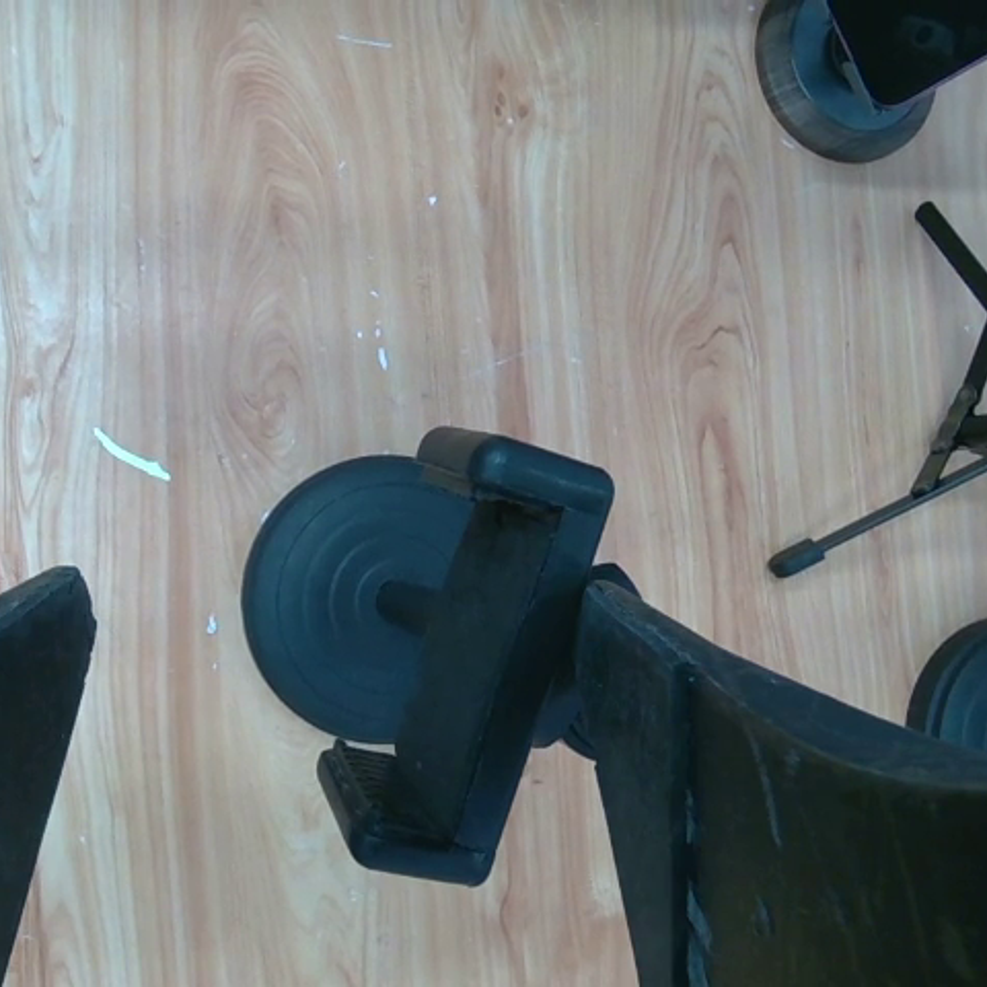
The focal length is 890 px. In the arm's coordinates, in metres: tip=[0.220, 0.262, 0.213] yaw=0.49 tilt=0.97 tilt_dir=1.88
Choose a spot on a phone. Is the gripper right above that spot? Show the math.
Phone: pixel (914, 40)
Where the gripper would land: (225, 570)
Error right in the image ≈ 0.255 m
Error up in the image ≈ 0.205 m
Image right, in the arm's axes = (cos(yaw), sin(yaw)) = (cos(0.49), sin(0.49)) = (0.882, 0.471)
Image up, in the arm's axes = (-sin(yaw), cos(yaw)) = (-0.471, 0.882)
Move = error right × image right + error up × image up = 0.255 × (0.882, 0.471) + 0.205 × (-0.471, 0.882) = (0.128, 0.301) m
Target = tip + move = (0.220, 0.262) + (0.128, 0.301) = (0.348, 0.563) m
Distance to move = √(0.128² + 0.301²) = 0.327 m
Lined up (within 0.02 m)? 0.327 ≥ 0.02, so no
